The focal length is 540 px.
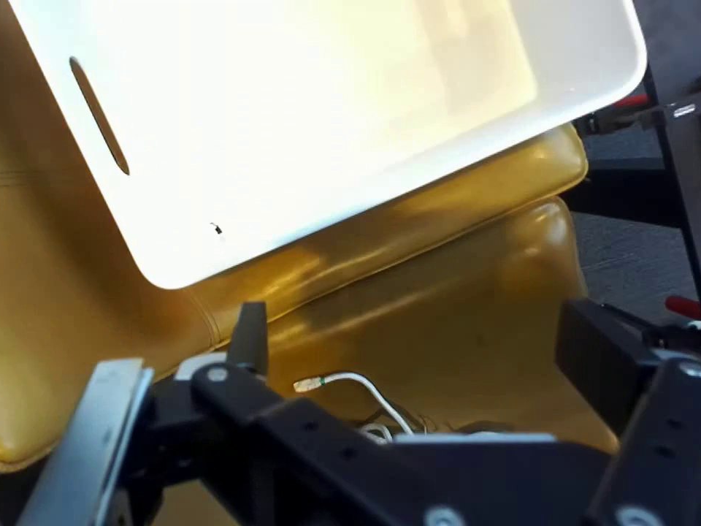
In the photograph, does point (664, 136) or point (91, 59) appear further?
point (664, 136)

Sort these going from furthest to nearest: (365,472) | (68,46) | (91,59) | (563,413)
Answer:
(563,413) → (91,59) → (68,46) → (365,472)

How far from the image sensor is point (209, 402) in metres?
0.106

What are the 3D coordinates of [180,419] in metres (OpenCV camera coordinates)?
(-0.034, 0.031, 0.105)

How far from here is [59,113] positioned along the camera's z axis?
45.8 centimetres

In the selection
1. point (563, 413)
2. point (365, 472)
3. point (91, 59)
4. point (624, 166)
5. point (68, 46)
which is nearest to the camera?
point (365, 472)

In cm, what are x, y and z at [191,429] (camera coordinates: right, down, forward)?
(-3.2, 3.3, 10.5)

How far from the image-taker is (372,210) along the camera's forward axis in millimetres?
536

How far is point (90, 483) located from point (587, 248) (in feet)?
4.734

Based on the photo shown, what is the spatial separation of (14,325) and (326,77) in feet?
1.143

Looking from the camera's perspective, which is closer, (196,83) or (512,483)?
(512,483)

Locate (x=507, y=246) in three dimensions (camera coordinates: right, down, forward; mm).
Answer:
(159, -17, 556)

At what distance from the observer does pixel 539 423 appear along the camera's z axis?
0.600 m

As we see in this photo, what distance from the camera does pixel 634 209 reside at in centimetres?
78.5

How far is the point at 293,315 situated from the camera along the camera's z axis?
1.839ft

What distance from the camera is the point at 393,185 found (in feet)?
1.334

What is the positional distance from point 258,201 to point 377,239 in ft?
0.413

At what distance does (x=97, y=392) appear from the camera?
0.349 feet

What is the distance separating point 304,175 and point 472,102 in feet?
0.583

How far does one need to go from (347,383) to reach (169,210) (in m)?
0.258

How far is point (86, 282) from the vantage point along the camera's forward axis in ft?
1.327

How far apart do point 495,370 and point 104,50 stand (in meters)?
0.503
